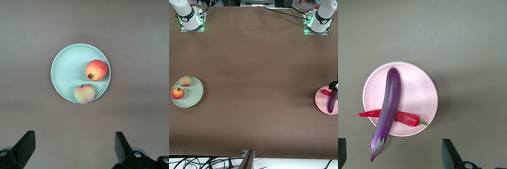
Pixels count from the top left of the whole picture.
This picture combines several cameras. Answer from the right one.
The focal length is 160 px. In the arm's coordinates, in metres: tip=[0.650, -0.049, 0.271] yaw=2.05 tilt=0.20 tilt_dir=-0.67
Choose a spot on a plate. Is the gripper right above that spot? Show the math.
Plate: pixel (416, 92)
Spot straight below the gripper: (419, 86)
Error right in the picture ≈ -0.009 m
Error up in the picture ≈ -0.016 m
Picture right, in the arm's axes = (cos(yaw), sin(yaw)) = (cos(2.05), sin(2.05)) = (-0.461, 0.887)
Picture up, in the arm's axes = (-sin(yaw), cos(yaw)) = (-0.887, -0.461)
Move = error right × picture right + error up × picture up = -0.009 × (-0.461, 0.887) + (-0.016) × (-0.887, -0.461) = (0.018, -0.001) m
New position = tip + move = (0.650, -0.049) + (0.018, -0.001) = (0.668, -0.050) m
Distance to move = √(0.018² + (-0.001)²) = 0.018 m
Lined up (within 0.02 m)? 0.018 < 0.02, so yes
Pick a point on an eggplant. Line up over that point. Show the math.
Eggplant: pixel (389, 104)
Spot straight below the gripper: (419, 86)
Error right in the picture ≈ -0.080 m
Error up in the picture ≈ -0.046 m
Picture right, in the arm's axes = (cos(yaw), sin(yaw)) = (cos(2.05), sin(2.05)) = (-0.461, 0.887)
Picture up, in the arm's axes = (-sin(yaw), cos(yaw)) = (-0.887, -0.461)
Move = error right × picture right + error up × picture up = -0.080 × (-0.461, 0.887) + (-0.046) × (-0.887, -0.461) = (0.078, -0.050) m
New position = tip + move = (0.650, -0.049) + (0.078, -0.050) = (0.728, -0.099) m
Distance to move = √(0.078² + (-0.050)²) = 0.093 m
Lined up to begin with (within 0.02 m)? 0.093 ≥ 0.02, so no
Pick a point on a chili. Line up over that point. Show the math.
Chili: pixel (407, 118)
Spot straight below the gripper: (419, 86)
Error right in the picture ≈ -0.032 m
Error up in the picture ≈ -0.085 m
Picture right, in the arm's axes = (cos(yaw), sin(yaw)) = (cos(2.05), sin(2.05)) = (-0.461, 0.887)
Picture up, in the arm's axes = (-sin(yaw), cos(yaw)) = (-0.887, -0.461)
Move = error right × picture right + error up × picture up = -0.032 × (-0.461, 0.887) + (-0.085) × (-0.887, -0.461) = (0.090, 0.011) m
New position = tip + move = (0.650, -0.049) + (0.090, 0.011) = (0.740, -0.038) m
Distance to move = √(0.090² + 0.011²) = 0.091 m
Lined up to begin with (within 0.02 m)? 0.091 ≥ 0.02, so no
